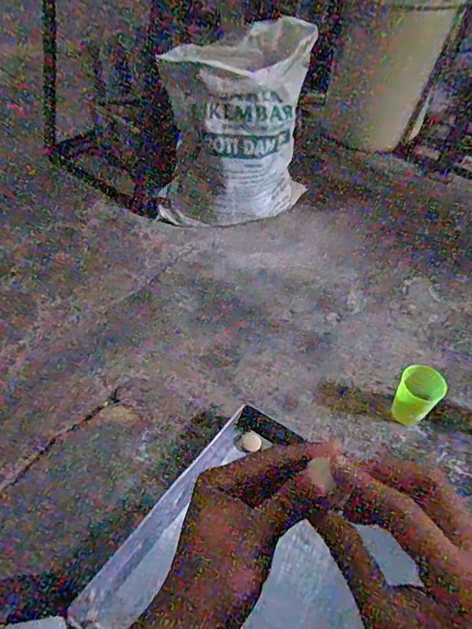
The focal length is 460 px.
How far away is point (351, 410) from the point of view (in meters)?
0.896

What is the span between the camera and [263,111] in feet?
3.416

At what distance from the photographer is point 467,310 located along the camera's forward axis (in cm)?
107.6

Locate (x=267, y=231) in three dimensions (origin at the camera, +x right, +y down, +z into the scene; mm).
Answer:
(87, -232, 1275)

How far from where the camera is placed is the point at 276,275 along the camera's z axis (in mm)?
1153

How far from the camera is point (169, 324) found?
39.52 inches

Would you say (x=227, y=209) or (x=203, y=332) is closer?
(x=203, y=332)

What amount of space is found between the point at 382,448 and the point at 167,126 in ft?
2.885

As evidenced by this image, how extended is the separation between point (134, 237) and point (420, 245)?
2.492 feet

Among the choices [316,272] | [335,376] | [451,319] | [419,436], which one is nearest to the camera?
[419,436]

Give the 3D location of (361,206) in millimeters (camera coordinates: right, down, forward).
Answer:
(362, -313, 1317)

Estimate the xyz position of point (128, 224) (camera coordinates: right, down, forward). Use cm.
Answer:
(-28.4, -23.8, 120.5)

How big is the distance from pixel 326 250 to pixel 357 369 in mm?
386

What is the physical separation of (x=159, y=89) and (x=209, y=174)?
222 millimetres

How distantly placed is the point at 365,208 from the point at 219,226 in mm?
429

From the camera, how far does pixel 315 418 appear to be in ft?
2.884

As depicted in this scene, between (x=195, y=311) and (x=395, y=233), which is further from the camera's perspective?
(x=395, y=233)

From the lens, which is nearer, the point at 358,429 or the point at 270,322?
the point at 358,429

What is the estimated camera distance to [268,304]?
107.1 centimetres

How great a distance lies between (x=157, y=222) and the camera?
48.31 inches

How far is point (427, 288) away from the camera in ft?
3.681

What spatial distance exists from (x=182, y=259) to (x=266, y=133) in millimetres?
365

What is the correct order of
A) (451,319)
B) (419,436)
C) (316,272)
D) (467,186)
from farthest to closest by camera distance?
(467,186) → (316,272) → (451,319) → (419,436)
